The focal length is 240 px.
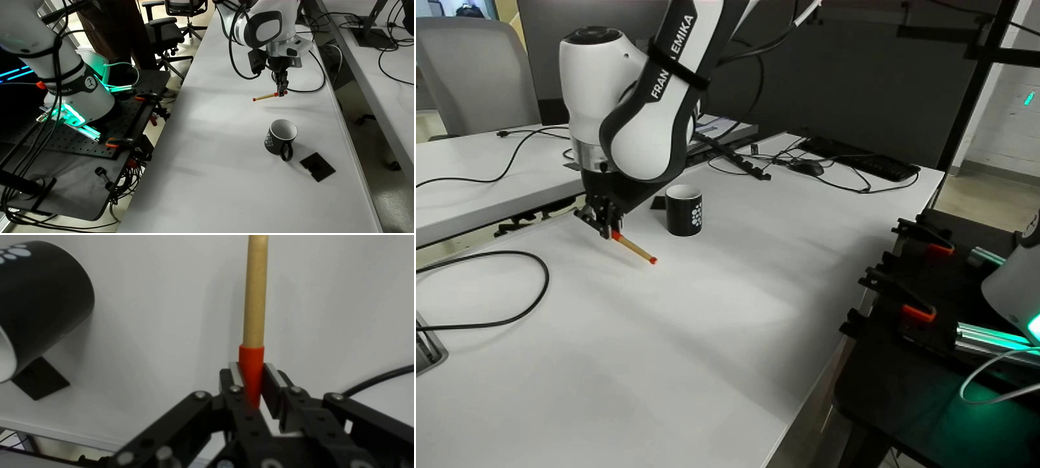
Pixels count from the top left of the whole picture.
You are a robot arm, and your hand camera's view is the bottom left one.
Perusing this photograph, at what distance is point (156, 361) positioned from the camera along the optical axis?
10.89 inches

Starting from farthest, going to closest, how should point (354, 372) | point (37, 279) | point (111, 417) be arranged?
point (111, 417), point (354, 372), point (37, 279)

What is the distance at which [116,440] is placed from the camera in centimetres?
36.7

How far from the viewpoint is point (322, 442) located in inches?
3.25

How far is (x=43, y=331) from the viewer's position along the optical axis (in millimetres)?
181

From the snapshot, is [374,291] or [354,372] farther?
[354,372]

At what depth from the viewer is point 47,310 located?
18.4 cm

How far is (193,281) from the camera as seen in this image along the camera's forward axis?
219 millimetres

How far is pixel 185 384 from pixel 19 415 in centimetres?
28.0

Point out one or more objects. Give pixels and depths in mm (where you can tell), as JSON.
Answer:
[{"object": "marker", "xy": [254, 318], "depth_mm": 151}, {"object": "black cable", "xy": [381, 379]}]

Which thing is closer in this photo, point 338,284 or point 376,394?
point 338,284

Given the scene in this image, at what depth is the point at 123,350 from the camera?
0.896ft

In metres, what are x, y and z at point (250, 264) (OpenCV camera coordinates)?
(0.027, -0.053, 0.146)

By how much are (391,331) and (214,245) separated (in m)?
0.181

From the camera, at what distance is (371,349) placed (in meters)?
0.232

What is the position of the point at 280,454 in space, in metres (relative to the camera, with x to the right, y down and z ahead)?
(0.024, 0.033, 0.077)

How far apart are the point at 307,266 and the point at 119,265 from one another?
6.60 inches

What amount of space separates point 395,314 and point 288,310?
3.65 inches
